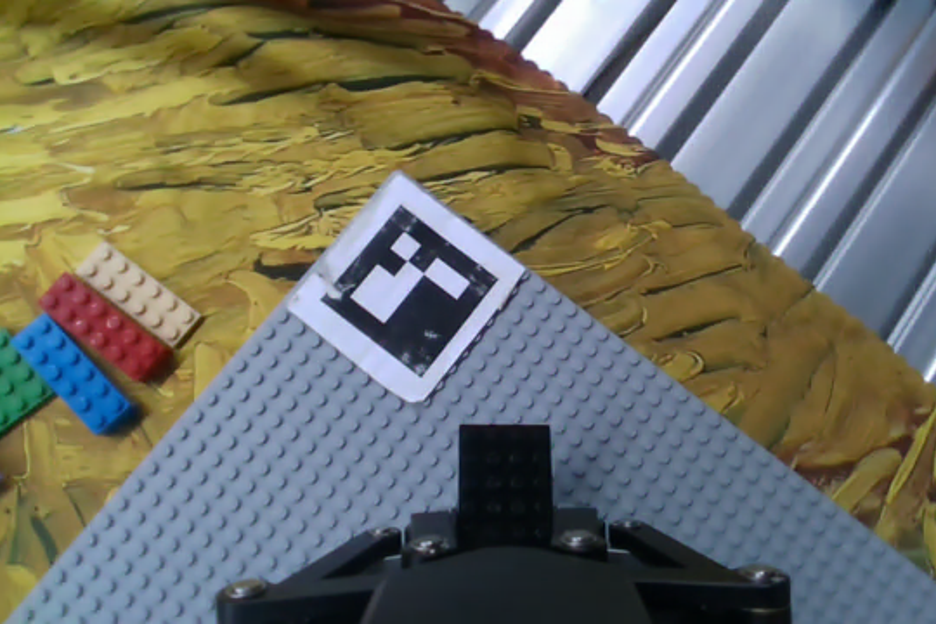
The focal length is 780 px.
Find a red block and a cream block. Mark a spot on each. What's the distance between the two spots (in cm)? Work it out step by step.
Red block: pixel (108, 326), depth ≈ 28.9 cm
Cream block: pixel (136, 290), depth ≈ 29.8 cm
Offset in the image plane ≈ 1.5 cm
Depth offset = 29.8 − 28.9 = 0.9 cm
Total distance = √(offset in the image plane² + depth offset²) = √(1.5² + 0.9²) = 1.7 cm
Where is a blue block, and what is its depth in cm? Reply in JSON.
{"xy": [73, 375], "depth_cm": 28.5}
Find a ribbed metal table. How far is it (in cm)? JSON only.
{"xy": [860, 156], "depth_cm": 34.2}
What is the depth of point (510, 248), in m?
0.318
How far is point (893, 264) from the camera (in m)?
0.334
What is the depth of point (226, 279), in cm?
30.5
